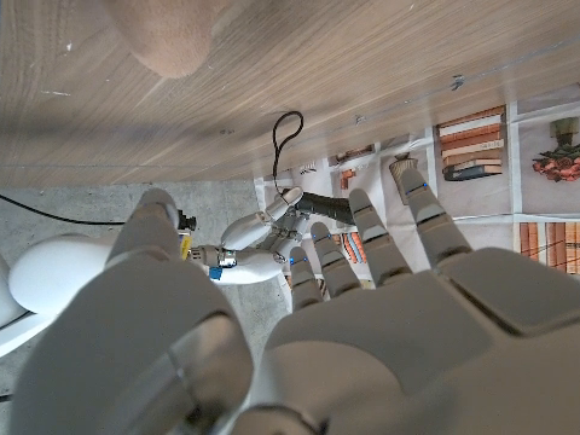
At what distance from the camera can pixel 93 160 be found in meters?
0.53

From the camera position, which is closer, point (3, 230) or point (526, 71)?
point (526, 71)

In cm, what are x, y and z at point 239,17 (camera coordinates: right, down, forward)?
(-3.7, -13.8, 20.8)

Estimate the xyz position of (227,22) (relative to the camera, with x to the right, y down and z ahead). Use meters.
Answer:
(-0.047, -0.137, 0.212)

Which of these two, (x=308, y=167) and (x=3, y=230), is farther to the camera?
(x=308, y=167)

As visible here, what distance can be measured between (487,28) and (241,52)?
0.817 feet

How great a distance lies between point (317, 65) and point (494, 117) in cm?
52.5

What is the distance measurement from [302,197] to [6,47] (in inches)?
12.06

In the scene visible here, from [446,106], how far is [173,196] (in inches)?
31.35

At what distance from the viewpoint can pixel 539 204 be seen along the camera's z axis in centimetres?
55.2

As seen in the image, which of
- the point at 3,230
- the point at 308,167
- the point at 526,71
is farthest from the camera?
the point at 308,167

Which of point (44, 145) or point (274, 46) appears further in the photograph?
point (44, 145)

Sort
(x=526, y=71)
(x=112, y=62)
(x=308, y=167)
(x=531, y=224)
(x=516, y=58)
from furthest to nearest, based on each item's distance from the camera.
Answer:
(x=308, y=167), (x=531, y=224), (x=526, y=71), (x=516, y=58), (x=112, y=62)

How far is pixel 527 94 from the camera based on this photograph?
1.731 feet

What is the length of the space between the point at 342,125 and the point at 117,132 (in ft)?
1.27

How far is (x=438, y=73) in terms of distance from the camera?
0.36 meters

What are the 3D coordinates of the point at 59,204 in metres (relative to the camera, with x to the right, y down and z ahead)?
(-0.590, -0.029, 0.723)

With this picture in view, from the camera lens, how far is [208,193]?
995mm

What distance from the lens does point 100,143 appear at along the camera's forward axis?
44.0 centimetres

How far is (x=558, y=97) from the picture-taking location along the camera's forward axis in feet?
1.69

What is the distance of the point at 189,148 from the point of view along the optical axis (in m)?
0.54

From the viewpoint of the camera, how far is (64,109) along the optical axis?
31.5cm

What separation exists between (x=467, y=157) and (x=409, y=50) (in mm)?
461
